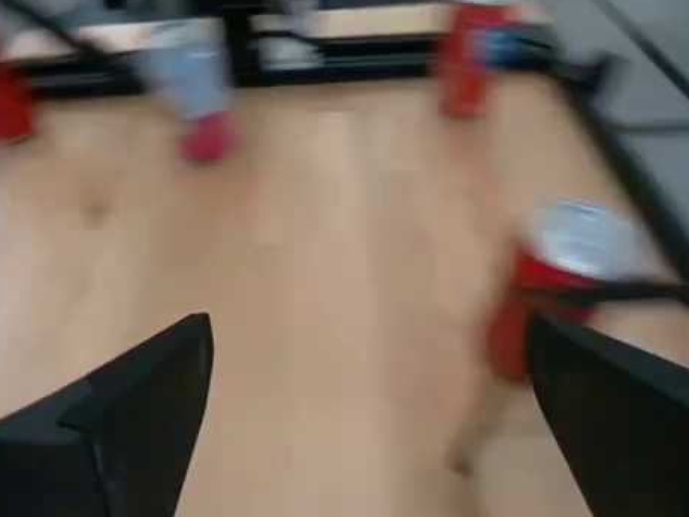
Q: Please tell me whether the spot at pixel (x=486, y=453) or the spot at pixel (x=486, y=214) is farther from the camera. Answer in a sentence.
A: Seen from the camera, of the spot at pixel (x=486, y=453) and the spot at pixel (x=486, y=214) the further one is the spot at pixel (x=486, y=214).
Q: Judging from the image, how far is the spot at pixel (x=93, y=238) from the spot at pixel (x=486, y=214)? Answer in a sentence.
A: As the crow flies, the spot at pixel (x=93, y=238) to the spot at pixel (x=486, y=214) is 0.35 meters.
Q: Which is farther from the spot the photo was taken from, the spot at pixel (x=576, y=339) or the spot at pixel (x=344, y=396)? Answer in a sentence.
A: When the spot at pixel (x=576, y=339) and the spot at pixel (x=344, y=396) are compared by camera distance, the farther is the spot at pixel (x=344, y=396).
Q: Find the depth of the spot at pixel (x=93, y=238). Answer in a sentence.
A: The range from the camera to the spot at pixel (x=93, y=238) is 0.42 meters.
